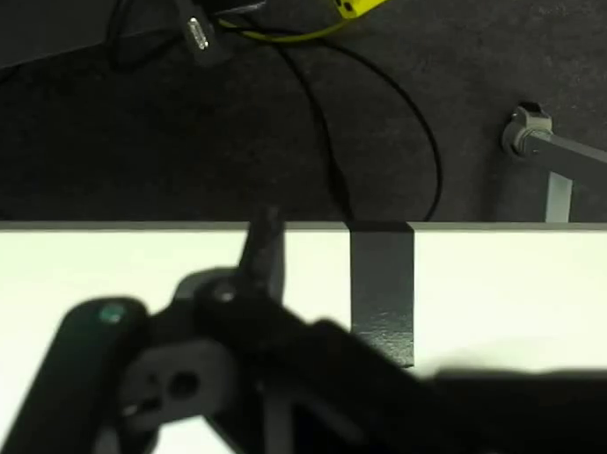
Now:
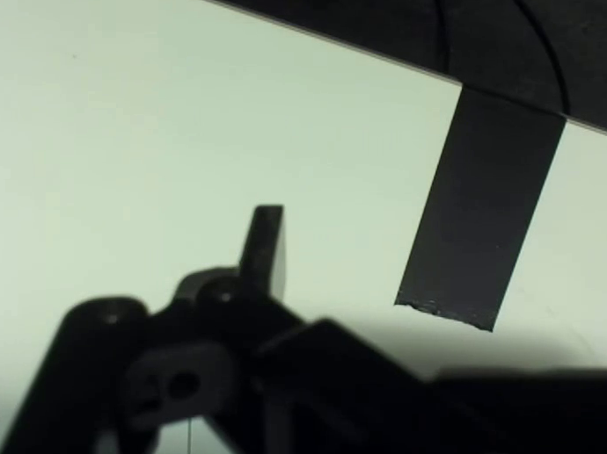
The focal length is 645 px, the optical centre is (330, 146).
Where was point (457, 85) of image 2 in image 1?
[346, 232]
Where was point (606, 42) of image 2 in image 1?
[442, 73]
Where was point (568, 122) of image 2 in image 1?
[417, 232]
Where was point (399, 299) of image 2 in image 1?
hidden
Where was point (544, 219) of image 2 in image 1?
[421, 290]
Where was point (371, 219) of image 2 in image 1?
hidden
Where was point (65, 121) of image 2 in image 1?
hidden
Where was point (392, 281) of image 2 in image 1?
hidden
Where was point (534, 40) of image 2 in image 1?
[387, 88]
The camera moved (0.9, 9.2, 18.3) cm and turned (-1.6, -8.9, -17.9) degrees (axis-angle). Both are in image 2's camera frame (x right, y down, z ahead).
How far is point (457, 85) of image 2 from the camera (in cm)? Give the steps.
Match in image 1: (346, 232)
Lens distortion: small
With the camera's turn undone = (346, 232) rotated by (1.6, 8.9, 17.9) degrees = (421, 231)
Disparity in y = 231 - 85 = 146 px
Pixels from centre = 231 - 146 = 85 px
Depth = (focal length × move down - pixels from centre × move ahead) / disparity = (645 × 9.2 - 85 × 18.3) / 146 = (5934 - 1555.5) / 146 = 4378.5 / 146 = 30.0 cm
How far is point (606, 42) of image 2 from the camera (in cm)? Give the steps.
Match in image 1: (442, 73)
Lens distortion: small
With the camera's turn undone = (442, 73) rotated by (1.6, 8.9, 17.9) degrees = (569, 107)
Disparity in y = 107 - 42 = 65 px
Pixels from centre = 107 - 146 = -39 px
Depth = (focal length × move down - pixels from centre × move ahead) / disparity = (645 × 9.2 - (-39) × 18.3) / 65 = (5934 - (-713.7)) / 65 = 6647.7 / 65 = 102.3 cm
